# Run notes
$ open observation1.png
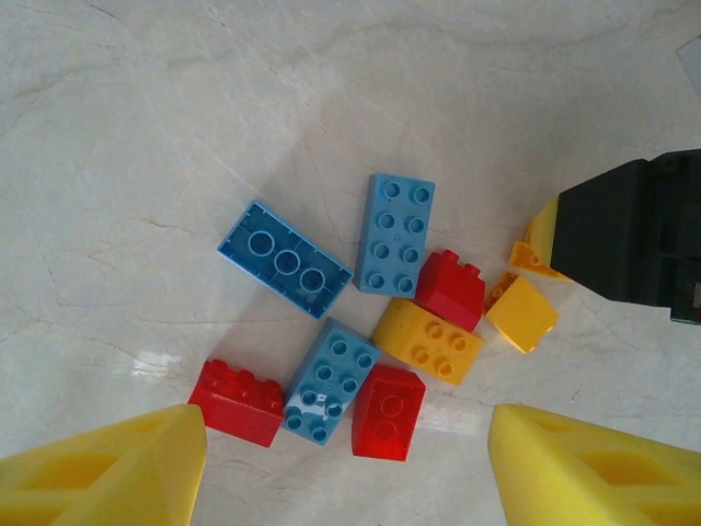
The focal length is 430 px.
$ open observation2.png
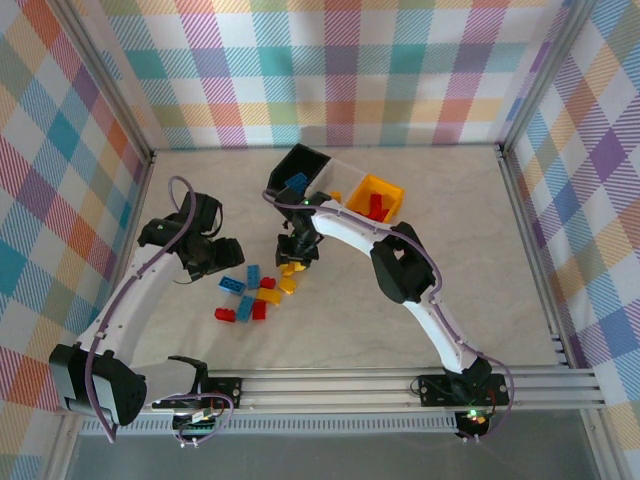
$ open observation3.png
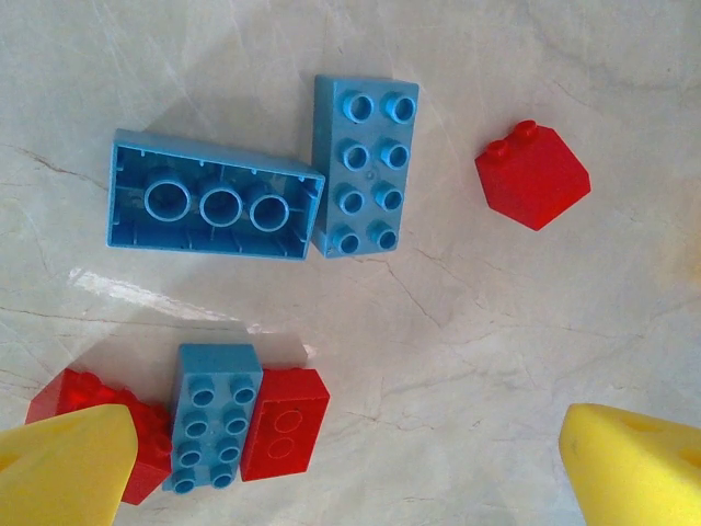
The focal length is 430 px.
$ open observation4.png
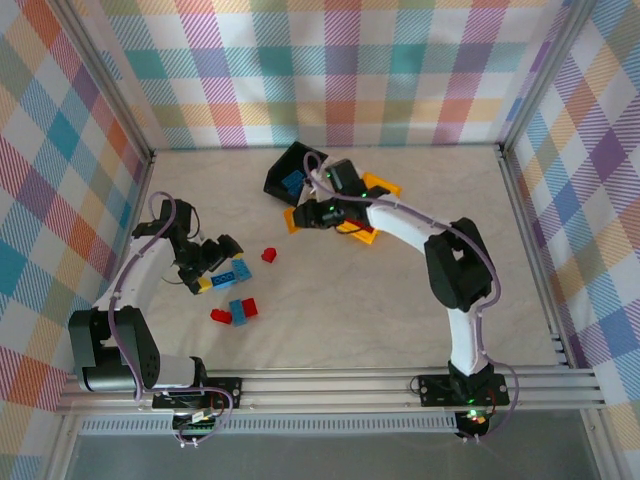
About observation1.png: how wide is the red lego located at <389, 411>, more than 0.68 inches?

Yes

